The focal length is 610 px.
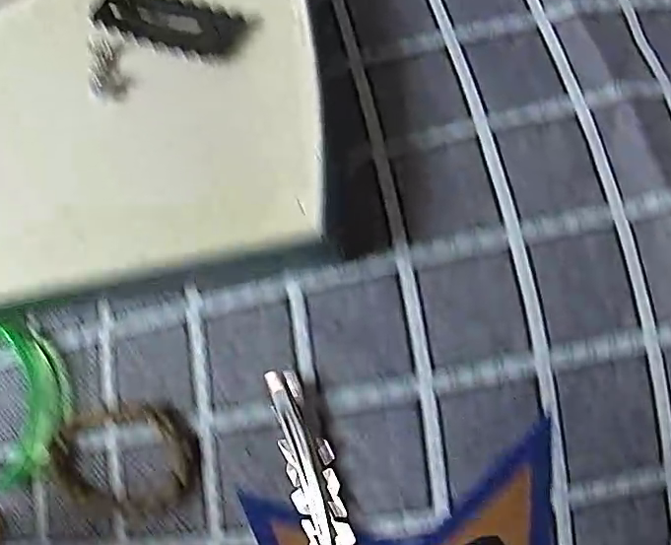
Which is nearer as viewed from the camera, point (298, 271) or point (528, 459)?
point (528, 459)

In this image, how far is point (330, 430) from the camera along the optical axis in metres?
0.197

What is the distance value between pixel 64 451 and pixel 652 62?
0.282 metres

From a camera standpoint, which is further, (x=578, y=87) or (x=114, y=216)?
(x=114, y=216)

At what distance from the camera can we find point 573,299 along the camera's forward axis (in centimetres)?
19.0

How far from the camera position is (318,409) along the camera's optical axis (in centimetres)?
19.9

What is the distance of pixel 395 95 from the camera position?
0.226 m

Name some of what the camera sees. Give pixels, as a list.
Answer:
- shallow cream tray [308,114]

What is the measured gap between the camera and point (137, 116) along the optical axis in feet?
0.819

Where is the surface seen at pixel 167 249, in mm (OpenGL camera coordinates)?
(-65, 9, -228)

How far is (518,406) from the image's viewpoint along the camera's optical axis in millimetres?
185

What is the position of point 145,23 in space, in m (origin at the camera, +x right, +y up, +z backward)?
(-0.082, 0.119, -0.257)

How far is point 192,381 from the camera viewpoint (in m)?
0.212

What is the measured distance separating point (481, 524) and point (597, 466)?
0.138ft

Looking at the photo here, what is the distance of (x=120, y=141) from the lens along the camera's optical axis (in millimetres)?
248

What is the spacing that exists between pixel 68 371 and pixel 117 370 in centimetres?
2.5

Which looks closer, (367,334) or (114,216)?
(367,334)

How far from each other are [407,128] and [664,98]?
103 mm
